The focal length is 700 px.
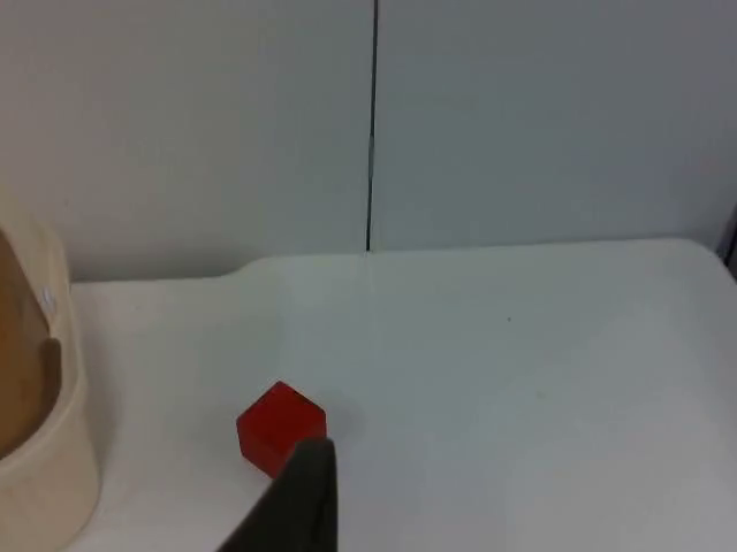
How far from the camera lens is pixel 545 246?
75.1 centimetres

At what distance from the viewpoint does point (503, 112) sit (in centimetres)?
63.6

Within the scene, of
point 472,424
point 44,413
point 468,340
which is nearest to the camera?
point 44,413

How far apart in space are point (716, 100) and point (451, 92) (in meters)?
0.251

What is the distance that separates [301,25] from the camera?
0.558m

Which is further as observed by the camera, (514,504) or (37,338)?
(514,504)

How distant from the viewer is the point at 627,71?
2.035 feet

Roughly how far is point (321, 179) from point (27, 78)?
259 millimetres

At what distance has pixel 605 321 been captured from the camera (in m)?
0.674

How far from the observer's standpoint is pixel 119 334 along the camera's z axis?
642 mm

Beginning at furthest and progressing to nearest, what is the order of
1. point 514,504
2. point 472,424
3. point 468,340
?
point 468,340
point 472,424
point 514,504

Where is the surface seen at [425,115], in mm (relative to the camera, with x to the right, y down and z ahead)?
(52, -162, 629)

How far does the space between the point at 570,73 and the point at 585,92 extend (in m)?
0.027

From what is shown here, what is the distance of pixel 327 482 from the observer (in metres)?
0.097

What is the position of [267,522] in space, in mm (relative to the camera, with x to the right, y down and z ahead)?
(-12, 28, 86)

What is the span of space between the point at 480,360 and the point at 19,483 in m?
0.380

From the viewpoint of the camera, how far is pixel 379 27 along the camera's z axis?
1.854 ft

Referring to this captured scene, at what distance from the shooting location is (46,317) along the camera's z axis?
1.543 ft

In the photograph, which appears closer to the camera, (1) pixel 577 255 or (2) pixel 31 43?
(2) pixel 31 43

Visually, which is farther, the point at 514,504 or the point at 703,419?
the point at 703,419

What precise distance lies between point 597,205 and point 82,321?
521mm

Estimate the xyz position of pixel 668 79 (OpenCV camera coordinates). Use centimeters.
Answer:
(26.8, -19.3, 63.1)

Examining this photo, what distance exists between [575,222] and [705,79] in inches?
7.13
